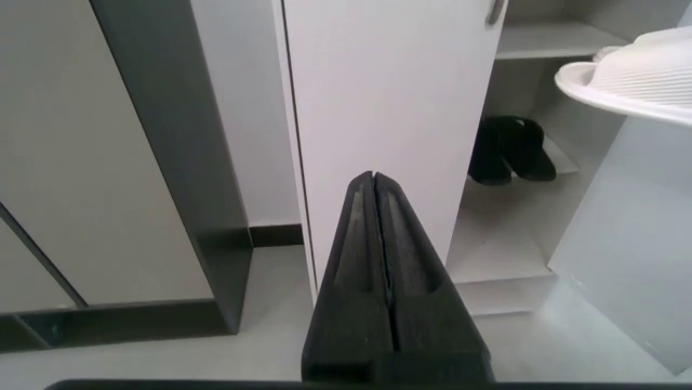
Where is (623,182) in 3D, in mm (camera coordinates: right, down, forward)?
(407, -27, 507)

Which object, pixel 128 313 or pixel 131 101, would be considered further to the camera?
pixel 128 313

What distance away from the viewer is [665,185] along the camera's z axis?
459 mm

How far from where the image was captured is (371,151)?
1.559 ft

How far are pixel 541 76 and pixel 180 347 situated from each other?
36.10 inches

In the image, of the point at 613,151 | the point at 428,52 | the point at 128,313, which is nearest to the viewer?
the point at 428,52

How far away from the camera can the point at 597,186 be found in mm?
548

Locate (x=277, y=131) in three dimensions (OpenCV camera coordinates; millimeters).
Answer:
(-143, -145, 737)

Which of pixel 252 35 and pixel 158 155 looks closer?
pixel 158 155

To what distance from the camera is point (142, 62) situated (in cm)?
41.8

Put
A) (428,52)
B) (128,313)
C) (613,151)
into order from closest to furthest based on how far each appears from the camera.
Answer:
(428,52) → (613,151) → (128,313)

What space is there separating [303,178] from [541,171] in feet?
1.265

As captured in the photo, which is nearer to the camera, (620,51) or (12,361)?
(620,51)

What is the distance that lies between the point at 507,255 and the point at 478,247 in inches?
2.26

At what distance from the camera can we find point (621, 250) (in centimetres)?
53.5

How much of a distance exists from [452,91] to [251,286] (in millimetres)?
640

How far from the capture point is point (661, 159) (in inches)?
17.96

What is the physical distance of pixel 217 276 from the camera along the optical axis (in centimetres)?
64.5

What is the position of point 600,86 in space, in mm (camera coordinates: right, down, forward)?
(304, -136, 412)

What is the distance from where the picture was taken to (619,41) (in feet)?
1.602

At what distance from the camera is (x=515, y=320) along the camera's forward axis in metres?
0.755

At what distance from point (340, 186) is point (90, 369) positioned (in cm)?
63.8

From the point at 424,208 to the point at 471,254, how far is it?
0.773 feet
